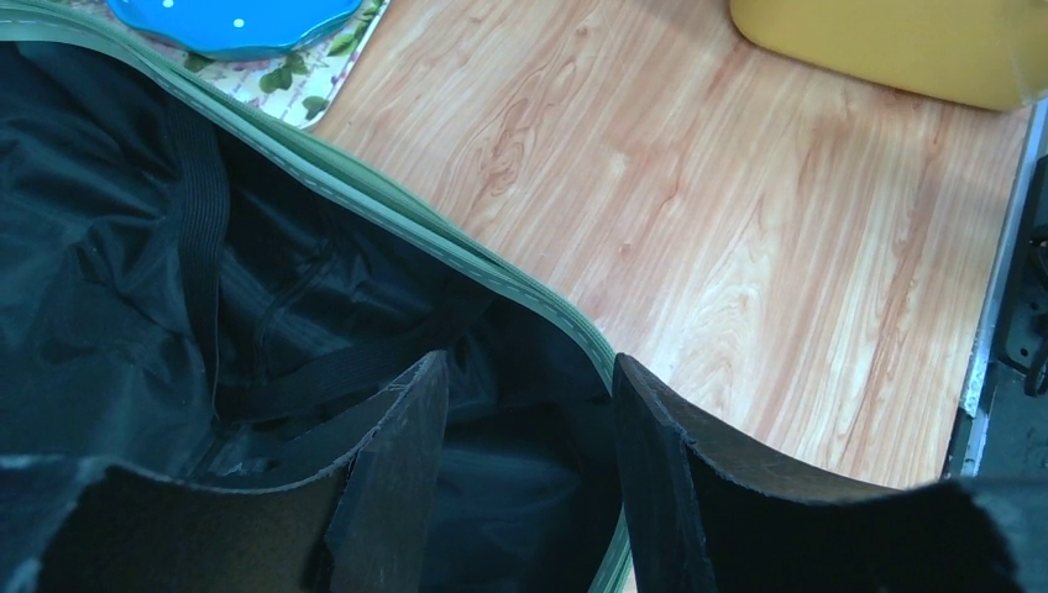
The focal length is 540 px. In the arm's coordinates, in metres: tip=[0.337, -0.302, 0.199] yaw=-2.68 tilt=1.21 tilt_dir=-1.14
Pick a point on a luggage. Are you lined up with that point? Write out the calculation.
Luggage: at (408, 222)
Spot straight below the gripper: (503, 420)
Error right in the image ≈ -0.046 m
Error up in the image ≈ 0.073 m
Image right, in the arm's axes = (cos(yaw), sin(yaw)) = (cos(-2.68), sin(-2.68)) = (-0.895, -0.445)
Image up, in the arm's axes = (-sin(yaw), cos(yaw)) = (0.445, -0.895)
Move = error right * image right + error up * image up = -0.046 * (-0.895, -0.445) + 0.073 * (0.445, -0.895) = (0.074, -0.045) m
New position = tip + move = (0.337, -0.302) + (0.074, -0.045) = (0.411, -0.347) m
Distance to move = sqrt(0.074^2 + (-0.045)^2) = 0.087 m
Lined up (within 0.02 m)? 0.087 >= 0.02, so no
